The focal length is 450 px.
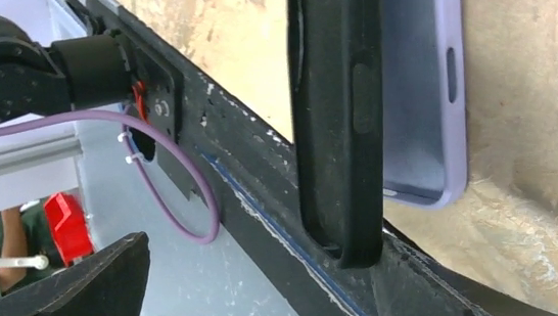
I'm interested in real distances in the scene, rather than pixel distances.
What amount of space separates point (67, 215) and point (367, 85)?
1.192 metres

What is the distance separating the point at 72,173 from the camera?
3.005 ft

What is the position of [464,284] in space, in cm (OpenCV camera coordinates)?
(4.5, 3.1, 10.8)

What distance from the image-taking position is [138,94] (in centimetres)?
40.2

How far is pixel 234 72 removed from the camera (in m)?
0.292

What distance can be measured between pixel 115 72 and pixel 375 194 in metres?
0.319

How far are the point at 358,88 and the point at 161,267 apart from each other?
47.0 centimetres

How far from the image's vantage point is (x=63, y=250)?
1188 mm

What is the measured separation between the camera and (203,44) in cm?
31.6

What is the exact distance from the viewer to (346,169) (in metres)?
0.133

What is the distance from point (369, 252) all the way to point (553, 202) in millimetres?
69

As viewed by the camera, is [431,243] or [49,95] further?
[49,95]

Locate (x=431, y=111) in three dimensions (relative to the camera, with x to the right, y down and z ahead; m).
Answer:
(0.058, -0.017, 0.175)

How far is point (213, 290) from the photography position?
420 millimetres

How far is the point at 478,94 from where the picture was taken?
164 mm

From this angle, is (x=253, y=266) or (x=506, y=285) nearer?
(x=506, y=285)

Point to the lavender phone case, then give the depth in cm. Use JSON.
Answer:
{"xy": [423, 59], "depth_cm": 17.3}

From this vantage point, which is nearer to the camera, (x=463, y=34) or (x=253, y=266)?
(x=463, y=34)
